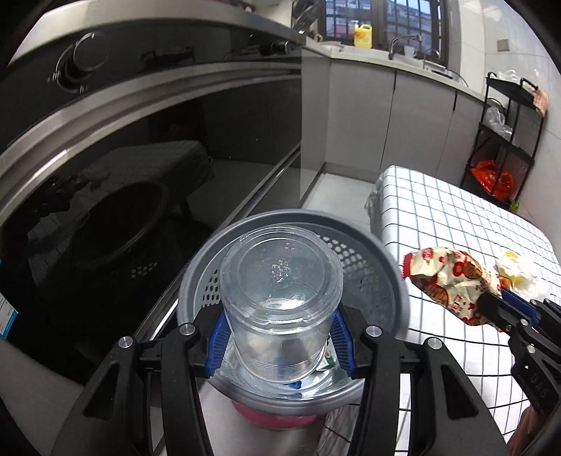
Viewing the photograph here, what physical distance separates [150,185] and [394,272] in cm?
32.1

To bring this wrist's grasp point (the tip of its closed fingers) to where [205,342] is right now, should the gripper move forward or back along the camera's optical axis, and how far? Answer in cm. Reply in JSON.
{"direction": "back", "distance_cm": 6.0}

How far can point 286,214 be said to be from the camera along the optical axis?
1.037 ft

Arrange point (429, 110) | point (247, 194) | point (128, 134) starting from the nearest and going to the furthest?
point (128, 134) < point (247, 194) < point (429, 110)

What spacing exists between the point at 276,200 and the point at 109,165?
535 mm

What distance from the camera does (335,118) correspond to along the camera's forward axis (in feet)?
3.51

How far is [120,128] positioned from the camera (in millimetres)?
163

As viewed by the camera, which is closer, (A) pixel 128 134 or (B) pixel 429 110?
(A) pixel 128 134

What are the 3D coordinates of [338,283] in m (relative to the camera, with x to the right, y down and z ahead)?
(0.022, 0.019, 0.078)

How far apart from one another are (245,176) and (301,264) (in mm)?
406

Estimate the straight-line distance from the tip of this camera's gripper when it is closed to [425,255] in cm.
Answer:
11.0

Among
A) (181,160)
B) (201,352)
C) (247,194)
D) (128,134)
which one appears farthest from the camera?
(247,194)

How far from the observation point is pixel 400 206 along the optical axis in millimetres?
367

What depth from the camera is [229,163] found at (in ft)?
1.27

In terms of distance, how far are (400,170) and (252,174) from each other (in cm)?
37.0

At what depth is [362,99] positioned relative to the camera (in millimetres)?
931

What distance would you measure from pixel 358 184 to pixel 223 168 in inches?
41.59

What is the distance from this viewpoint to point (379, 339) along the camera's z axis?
68 millimetres

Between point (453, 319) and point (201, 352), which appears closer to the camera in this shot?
point (201, 352)

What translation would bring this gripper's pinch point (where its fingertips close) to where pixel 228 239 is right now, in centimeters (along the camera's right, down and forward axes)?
(-7.2, -2.8, 16.2)

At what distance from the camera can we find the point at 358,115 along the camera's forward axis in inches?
39.34

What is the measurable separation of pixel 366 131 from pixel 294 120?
2.095ft

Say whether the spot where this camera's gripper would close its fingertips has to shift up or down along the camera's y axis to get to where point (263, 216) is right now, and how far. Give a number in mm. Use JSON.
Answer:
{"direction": "up", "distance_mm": 61}

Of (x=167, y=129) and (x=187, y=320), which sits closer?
(x=187, y=320)

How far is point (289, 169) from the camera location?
2.349 ft

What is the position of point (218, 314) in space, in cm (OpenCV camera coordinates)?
(-2.8, 3.6, 8.9)

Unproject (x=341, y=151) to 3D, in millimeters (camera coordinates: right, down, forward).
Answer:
(366, -500, 1189)
